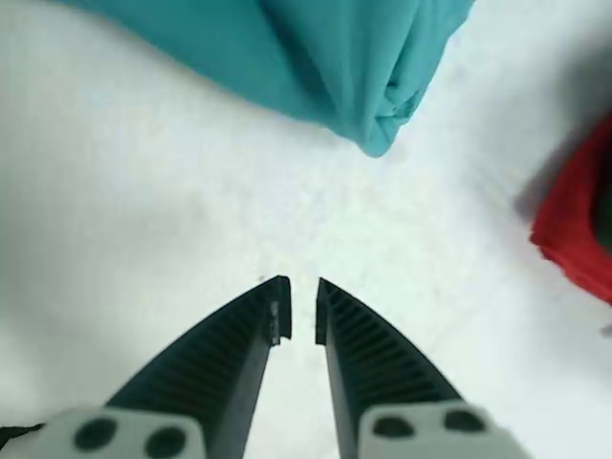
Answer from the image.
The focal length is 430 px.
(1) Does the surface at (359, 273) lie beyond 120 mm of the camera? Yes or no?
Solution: Yes
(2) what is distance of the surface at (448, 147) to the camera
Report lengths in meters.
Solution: Looks like 0.167 m.
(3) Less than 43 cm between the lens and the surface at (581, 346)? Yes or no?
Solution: Yes
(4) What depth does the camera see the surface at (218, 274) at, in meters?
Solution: Somewhere near 0.193 m.
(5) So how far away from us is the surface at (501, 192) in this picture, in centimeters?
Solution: Maybe 17.4 cm.
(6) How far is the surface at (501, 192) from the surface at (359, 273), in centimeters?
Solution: My estimate is 6.7 cm.
